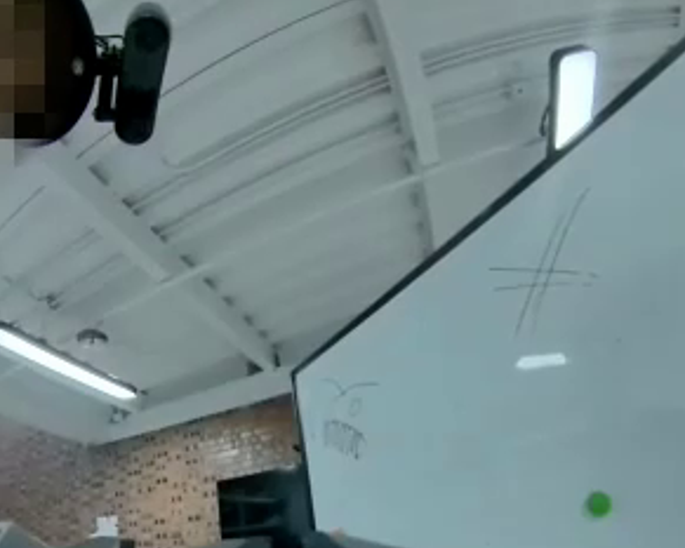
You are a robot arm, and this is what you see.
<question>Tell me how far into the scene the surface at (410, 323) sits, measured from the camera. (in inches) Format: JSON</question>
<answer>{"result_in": 25.7}</answer>
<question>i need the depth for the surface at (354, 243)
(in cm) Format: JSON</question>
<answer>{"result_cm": 230.5}</answer>
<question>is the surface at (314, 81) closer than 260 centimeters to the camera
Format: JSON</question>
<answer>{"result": true}</answer>
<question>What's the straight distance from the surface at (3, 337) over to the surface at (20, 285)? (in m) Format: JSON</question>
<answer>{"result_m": 0.422}</answer>
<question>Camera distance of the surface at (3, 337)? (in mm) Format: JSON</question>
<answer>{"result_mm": 1524}</answer>
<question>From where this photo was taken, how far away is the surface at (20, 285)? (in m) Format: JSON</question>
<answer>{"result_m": 1.799}</answer>
